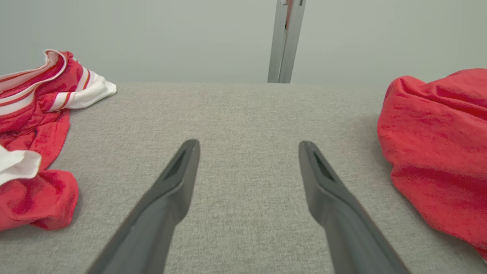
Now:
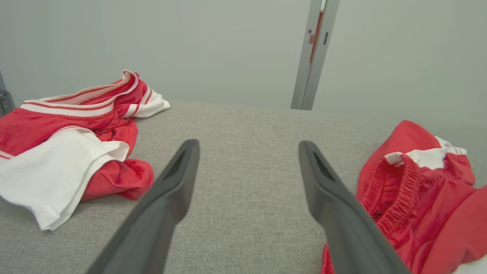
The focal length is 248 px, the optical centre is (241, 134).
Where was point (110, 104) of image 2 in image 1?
[28, 96]
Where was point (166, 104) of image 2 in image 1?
[111, 88]
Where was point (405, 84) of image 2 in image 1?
[388, 47]
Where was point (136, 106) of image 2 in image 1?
[66, 95]
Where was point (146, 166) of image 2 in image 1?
[69, 179]
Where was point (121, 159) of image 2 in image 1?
[31, 174]
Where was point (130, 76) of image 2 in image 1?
[58, 56]
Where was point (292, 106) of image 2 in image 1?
[268, 80]
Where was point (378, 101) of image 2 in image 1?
[360, 67]
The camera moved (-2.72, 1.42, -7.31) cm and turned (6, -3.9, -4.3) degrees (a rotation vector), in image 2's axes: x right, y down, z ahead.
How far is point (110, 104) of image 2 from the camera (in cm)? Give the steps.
Match in image 1: (28, 96)
Lens distortion: too large to triangulate
Estimated depth ≈ 37.0 cm
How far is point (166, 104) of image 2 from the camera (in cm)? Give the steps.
Match in image 1: (111, 88)
Lens distortion: small
Without the rotation = (111, 88) rotated by (-6, 3.9, 4.3) degrees = (136, 107)
Disparity in x = 136 - 166 = -30 px
Pixels from centre = 136 - 241 = -105 px
Depth = (focal length × move right - pixels from centre × move ahead) / disparity = (248 × (-2.72) - (-105) × (-7.31)) / (-30) = (-674.56 - 767.55) / (-30) = -1442.11 / (-30) = 48.1 cm
